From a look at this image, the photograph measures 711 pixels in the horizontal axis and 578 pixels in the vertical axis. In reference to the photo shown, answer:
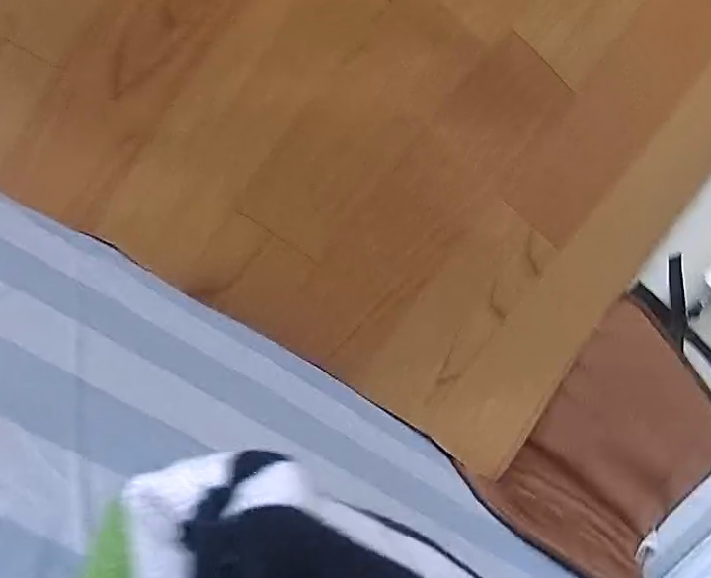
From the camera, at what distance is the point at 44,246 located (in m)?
0.48

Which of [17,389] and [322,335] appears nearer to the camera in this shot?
[17,389]

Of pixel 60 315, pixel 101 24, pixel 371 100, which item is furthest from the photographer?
pixel 371 100

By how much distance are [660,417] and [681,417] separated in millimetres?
37

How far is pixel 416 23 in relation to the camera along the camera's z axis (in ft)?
1.88

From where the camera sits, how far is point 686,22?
0.62 meters

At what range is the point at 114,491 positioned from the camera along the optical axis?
12.01 inches

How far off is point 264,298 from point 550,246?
0.27m

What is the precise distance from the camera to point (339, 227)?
2.053 feet

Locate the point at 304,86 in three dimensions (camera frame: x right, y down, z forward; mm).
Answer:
(-36, -161, 572)

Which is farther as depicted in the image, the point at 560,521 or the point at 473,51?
the point at 560,521

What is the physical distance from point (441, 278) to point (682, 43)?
332 millimetres

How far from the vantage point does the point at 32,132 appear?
0.53 m

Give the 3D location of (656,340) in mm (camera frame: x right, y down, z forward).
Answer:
(327, 43, 756)

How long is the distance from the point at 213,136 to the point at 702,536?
78.5 cm

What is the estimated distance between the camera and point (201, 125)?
564 millimetres

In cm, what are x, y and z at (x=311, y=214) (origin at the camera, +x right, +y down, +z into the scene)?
(-3.5, -6.2, 61.6)

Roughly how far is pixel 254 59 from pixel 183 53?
54 mm

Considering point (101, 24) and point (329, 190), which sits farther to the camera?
point (329, 190)

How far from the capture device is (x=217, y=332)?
1.835 feet

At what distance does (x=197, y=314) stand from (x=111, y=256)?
81mm

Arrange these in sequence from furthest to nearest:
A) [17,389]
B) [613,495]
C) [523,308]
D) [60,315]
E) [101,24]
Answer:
[613,495] > [523,308] > [101,24] > [60,315] > [17,389]

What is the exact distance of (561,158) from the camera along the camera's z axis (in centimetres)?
65.1
